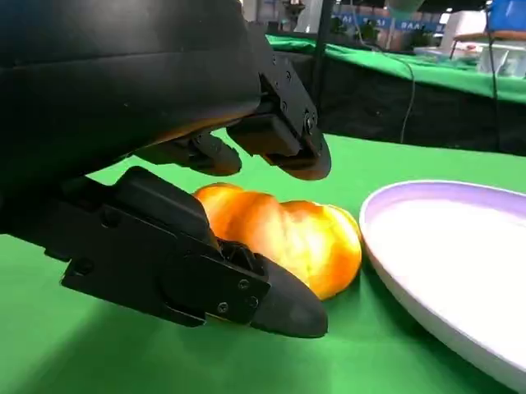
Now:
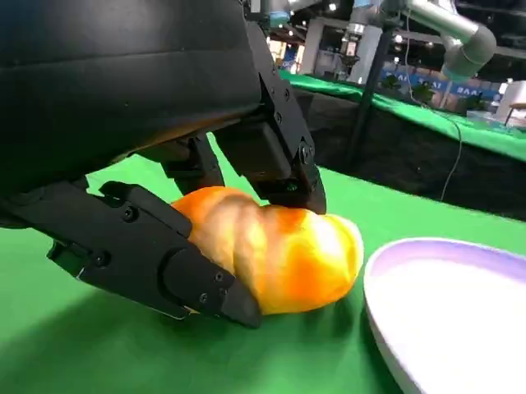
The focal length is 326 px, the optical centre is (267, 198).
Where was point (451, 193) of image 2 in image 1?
[408, 132]
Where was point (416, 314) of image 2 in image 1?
[402, 252]
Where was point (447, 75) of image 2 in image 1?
[391, 13]
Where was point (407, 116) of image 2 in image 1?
[360, 62]
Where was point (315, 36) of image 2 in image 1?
out of view
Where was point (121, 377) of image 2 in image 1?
[173, 353]
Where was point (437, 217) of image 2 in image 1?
[403, 160]
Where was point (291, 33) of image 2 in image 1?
out of view
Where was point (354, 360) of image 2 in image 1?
[361, 300]
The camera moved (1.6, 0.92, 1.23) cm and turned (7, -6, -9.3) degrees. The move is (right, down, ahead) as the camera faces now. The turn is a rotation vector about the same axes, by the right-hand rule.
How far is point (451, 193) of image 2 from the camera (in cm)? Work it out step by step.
In image 1: (408, 132)
Lens distortion: small
With the camera's turn undone = (408, 132) rotated by (-7, 6, 9.3) degrees = (454, 197)
Parallax in y = 197 - 193 = 4 px, too small to triangulate
Depth ≈ 76.1 cm
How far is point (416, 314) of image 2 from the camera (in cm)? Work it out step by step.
In image 1: (402, 252)
Lens distortion: small
With the camera's turn undone = (402, 252) rotated by (-7, 6, 9.3) degrees = (434, 324)
Parallax in x = 434 - 416 = 18 px
Pixels from centre = 434 - 267 = 167 px
Depth = (focal length * move right - pixels from centre * move ahead) / parallax = (326 * 1.6 - 167 * 1.23) / 18 = (521.6 - 205.41) / 18 = 316.19 / 18 = 17.6 cm
